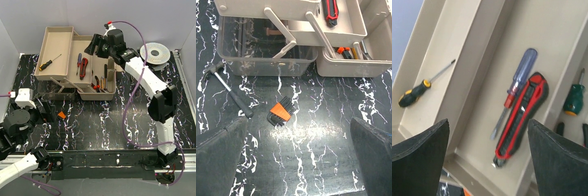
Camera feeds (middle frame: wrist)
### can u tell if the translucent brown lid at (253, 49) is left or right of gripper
left

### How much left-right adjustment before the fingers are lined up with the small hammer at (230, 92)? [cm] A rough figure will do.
left: 17 cm

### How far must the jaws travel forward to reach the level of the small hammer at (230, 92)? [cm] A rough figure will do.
about 21 cm

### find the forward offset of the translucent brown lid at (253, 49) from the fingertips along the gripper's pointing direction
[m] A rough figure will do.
about 0.35 m

